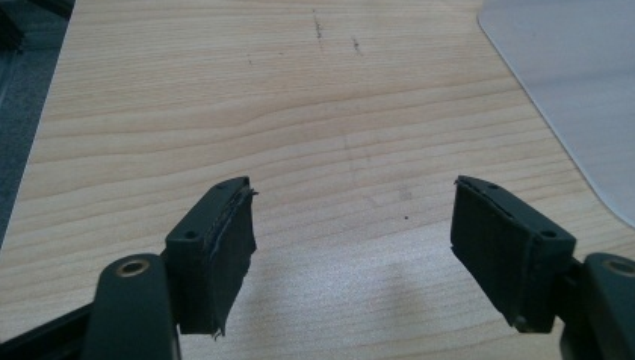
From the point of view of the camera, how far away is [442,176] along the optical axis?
0.147 metres

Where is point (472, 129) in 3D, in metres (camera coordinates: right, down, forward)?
(0.077, -0.025, 0.161)

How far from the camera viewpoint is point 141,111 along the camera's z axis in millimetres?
162

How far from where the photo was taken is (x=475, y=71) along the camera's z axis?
18.2 cm

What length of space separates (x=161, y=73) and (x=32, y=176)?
0.076m

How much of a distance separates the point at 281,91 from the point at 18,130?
3.167 ft

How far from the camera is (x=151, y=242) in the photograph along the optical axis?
0.129 meters

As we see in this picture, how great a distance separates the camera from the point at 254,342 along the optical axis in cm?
11.2

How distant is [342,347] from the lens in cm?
11.2

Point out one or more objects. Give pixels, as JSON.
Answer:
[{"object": "clear box", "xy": [573, 82]}]

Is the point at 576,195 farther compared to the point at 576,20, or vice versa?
the point at 576,20

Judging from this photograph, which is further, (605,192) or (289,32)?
(289,32)

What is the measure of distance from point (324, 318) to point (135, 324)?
0.079 meters

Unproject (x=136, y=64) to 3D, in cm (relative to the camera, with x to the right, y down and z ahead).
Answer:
(-9.8, -6.3, 17.8)

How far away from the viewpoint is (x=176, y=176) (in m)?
0.144

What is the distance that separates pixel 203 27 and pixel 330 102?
9.5cm

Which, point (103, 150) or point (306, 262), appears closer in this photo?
point (306, 262)

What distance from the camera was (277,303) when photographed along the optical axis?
119 mm
